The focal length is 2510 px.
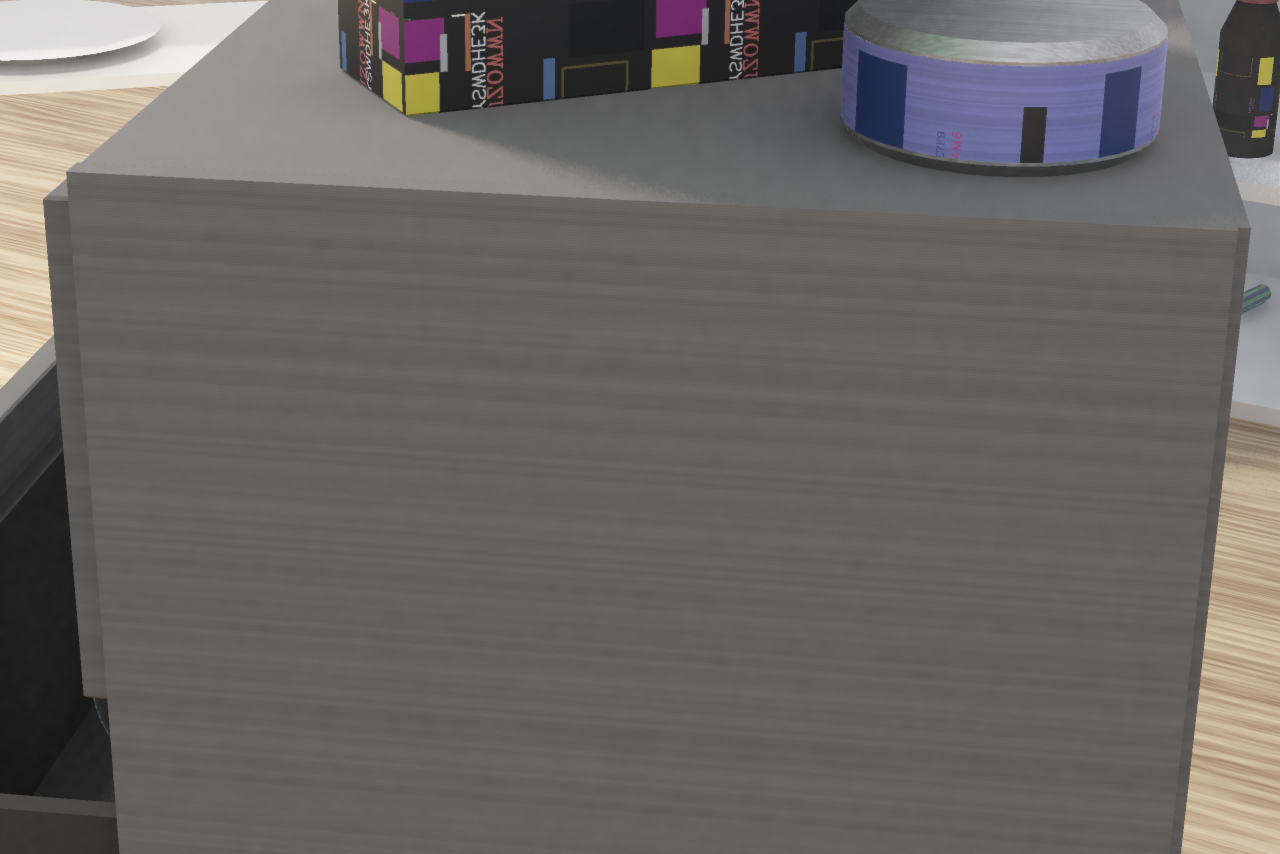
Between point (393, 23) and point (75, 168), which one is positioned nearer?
point (75, 168)

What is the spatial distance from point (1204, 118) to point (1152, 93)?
5.2 centimetres

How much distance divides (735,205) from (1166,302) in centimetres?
10.8

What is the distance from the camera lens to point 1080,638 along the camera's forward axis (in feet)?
2.125

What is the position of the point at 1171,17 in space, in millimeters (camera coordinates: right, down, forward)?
(171, -132, 806)

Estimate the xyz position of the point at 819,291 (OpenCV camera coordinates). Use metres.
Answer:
(0.044, -0.034, 0.620)

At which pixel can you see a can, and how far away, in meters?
[1004,83], 0.628 meters

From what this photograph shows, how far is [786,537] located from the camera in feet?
2.123

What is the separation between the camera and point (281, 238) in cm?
63.3

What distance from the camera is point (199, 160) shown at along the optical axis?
0.646 m

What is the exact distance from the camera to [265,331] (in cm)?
64.3

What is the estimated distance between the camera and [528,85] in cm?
69.8

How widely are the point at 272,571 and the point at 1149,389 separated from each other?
9.23 inches

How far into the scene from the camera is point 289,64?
73.7 centimetres

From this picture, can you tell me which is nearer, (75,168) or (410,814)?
(75,168)

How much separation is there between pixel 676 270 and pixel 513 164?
56mm

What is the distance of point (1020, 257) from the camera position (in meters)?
0.611
